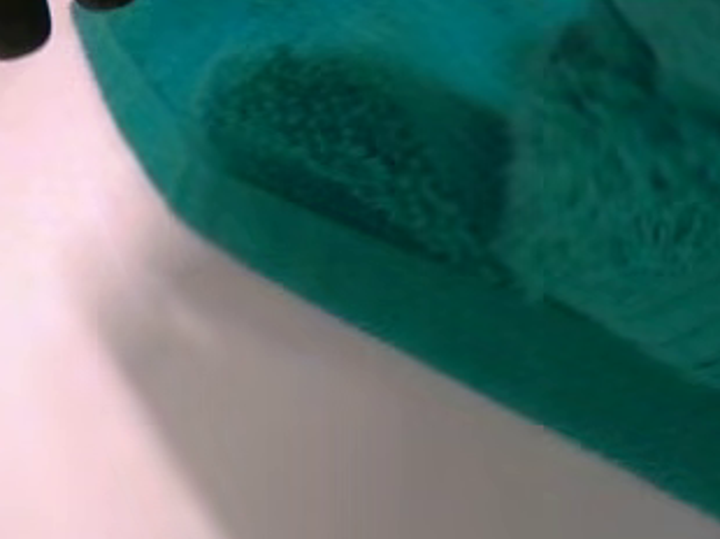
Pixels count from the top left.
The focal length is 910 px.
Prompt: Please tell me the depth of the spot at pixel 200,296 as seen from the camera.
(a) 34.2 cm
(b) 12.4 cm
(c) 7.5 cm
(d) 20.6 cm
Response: d

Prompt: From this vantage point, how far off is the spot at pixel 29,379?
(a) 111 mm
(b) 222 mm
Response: b

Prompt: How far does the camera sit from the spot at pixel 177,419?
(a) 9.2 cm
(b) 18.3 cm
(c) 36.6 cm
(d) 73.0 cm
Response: b

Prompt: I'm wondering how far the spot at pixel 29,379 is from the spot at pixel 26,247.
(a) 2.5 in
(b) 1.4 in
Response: a

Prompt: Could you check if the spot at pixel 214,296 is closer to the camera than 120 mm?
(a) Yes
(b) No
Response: b

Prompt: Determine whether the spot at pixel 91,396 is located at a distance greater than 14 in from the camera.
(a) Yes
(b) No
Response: b

